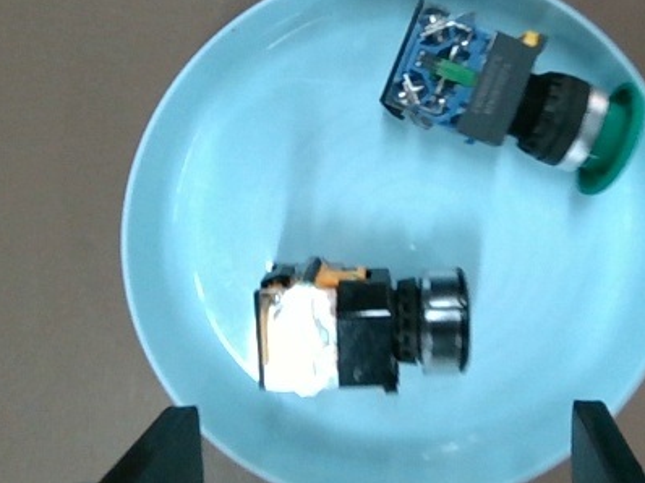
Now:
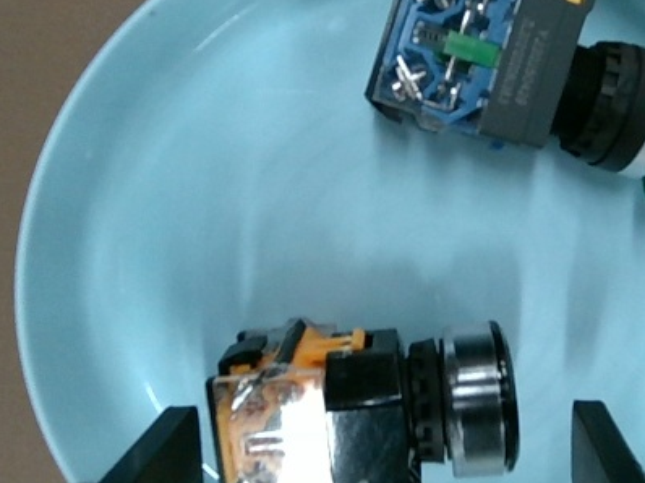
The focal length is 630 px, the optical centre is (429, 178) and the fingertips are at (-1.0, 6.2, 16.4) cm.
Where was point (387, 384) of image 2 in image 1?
[381, 303]
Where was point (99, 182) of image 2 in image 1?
[182, 147]
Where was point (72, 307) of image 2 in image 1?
[158, 237]
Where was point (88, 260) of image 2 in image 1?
[170, 203]
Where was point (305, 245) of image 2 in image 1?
[326, 202]
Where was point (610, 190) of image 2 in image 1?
[551, 178]
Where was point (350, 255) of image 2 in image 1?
[359, 212]
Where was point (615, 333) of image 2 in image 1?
[549, 282]
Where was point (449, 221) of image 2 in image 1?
[433, 192]
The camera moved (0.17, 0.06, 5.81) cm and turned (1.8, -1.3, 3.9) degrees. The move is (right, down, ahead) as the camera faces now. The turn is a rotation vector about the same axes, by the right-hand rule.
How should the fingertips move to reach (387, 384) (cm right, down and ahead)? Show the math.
In image 1: (381, 303)
Lens distortion: small
Corrected for the turn = (381, 303) rotated by (-1.8, 1.3, -3.9) degrees = (404, 326)
Disparity in y = 326 − 384 = -58 px
Pixels from centre = 326 − 178 = 148 px
Depth = (focal length × move down − pixels from centre × move ahead) ÷ disparity = (630 × 0.06 − 148 × 5.81) ÷ (-58) = (37.8 − 859.88) ÷ (-58) = -822.08 ÷ (-58) = 14.2 cm
Right of the camera = (x − centre x) × depth ÷ focal length = (387 − 429) × 14.2 ÷ 630 = -0.9 cm
Down from the camera = (y − centre y) × depth ÷ focal length = (384 − 178) × 14.2 ÷ 630 = 4.6 cm
Offset = (right, down, depth) − fingertips = (-0.9, 4.6, 14.2) − (-1.0, 6.2, 16.4) = (0.1, -1.6, -2.2) cm
Would the fingertips close on that exact spot? maybe
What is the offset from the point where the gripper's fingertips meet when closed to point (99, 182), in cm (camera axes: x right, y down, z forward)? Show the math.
In image 1: (182, 147)
Lens distortion: small
Corrected for the turn = (182, 147) rotated by (-1.8, 1.3, -3.9) degrees = (198, 183)
Disparity in x = 198 − 99 = 99 px
Pixels from centre = 198 − 429 = -231 px
Depth = (focal length × move right − pixels from centre × move ahead) ÷ disparity = (630 × 0.17 − (-231) × 5.81) ÷ 99 = (107.1 − (-1342.11)) ÷ 99 = 1449.21 ÷ 99 = 14.6 cm
Right of the camera = (x − centre x) × depth ÷ focal length = (99 − 429) × 14.6 ÷ 630 = -7.6 cm
Down from the camera = (y − centre y) × depth ÷ focal length = (182 − 178) × 14.6 ÷ 630 = 0.1 cm
Offset = (right, down, depth) − fingertips = (-7.6, 0.1, 14.6) − (-1.0, 6.2, 16.4) = (-6.6, -6.1, -1.8) cm
Would the fingertips close on that exact spot? no
